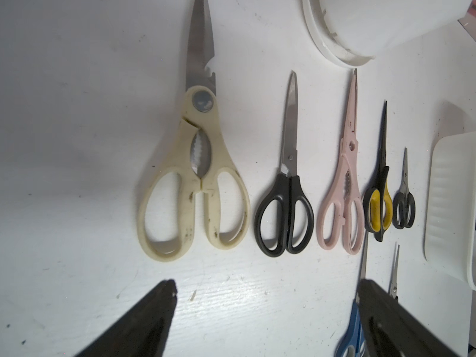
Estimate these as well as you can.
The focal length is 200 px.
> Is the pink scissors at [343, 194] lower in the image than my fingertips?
no
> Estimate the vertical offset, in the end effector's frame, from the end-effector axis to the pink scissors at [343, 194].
down by 42 millimeters
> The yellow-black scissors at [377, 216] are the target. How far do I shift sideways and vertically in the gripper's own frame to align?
right by 145 millimeters / down by 78 millimeters
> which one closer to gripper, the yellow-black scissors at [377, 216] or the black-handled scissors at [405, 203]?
the yellow-black scissors
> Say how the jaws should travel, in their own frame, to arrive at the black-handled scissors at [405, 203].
right by 211 millimeters / down by 88 millimeters / forward by 194 millimeters
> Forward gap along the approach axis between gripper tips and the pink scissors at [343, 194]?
about 146 millimeters
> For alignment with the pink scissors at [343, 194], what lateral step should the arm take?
right by 92 millimeters
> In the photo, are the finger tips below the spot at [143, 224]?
yes
